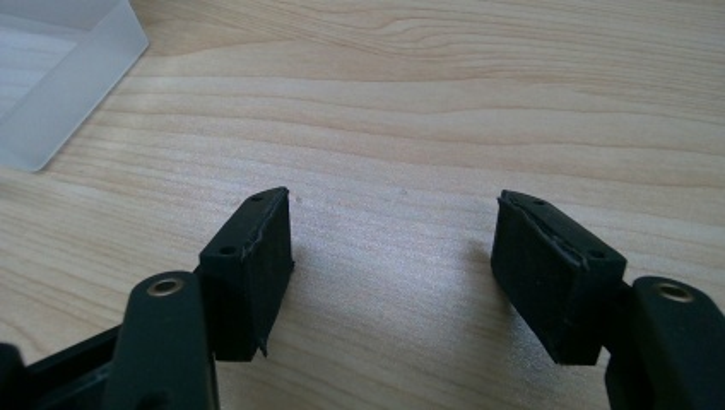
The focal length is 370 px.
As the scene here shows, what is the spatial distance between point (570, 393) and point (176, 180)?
0.13 meters

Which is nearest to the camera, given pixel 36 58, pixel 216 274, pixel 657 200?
pixel 216 274

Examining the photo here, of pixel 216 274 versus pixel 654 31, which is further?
pixel 654 31

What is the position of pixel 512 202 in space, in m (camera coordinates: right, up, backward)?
(0.034, 0.000, -0.085)

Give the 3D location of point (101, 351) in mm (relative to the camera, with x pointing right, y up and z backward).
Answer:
(-43, -24, -61)

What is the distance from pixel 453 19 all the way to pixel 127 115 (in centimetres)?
13.7

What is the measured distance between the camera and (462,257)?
10.8cm

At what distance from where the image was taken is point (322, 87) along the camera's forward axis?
140mm

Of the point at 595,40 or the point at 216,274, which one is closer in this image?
the point at 216,274

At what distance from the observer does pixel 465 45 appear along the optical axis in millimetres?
153

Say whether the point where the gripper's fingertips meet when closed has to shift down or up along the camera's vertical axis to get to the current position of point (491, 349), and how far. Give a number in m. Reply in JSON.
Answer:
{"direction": "down", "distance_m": 0.031}

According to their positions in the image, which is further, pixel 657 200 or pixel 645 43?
pixel 645 43

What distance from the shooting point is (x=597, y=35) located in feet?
0.52

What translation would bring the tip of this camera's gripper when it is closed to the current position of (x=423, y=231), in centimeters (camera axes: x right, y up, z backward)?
(1.0, -0.2, 0.1)

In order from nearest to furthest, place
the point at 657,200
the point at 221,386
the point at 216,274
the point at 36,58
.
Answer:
the point at 216,274 → the point at 221,386 → the point at 657,200 → the point at 36,58

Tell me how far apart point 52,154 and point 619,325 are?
16.3 centimetres

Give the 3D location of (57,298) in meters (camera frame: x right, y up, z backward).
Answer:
(-0.084, -0.026, -0.101)

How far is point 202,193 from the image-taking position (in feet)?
0.39

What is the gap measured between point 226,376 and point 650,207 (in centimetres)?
13.4

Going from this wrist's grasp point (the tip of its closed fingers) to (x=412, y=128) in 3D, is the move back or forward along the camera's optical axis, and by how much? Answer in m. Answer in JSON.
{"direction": "forward", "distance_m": 0.019}

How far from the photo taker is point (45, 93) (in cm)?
11.5

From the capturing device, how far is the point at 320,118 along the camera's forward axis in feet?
0.44

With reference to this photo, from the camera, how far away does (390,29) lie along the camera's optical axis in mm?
157

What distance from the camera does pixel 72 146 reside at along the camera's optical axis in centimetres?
12.7

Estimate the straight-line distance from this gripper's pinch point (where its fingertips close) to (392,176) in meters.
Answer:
0.02

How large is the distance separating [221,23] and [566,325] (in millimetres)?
168

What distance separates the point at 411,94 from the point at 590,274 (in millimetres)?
95
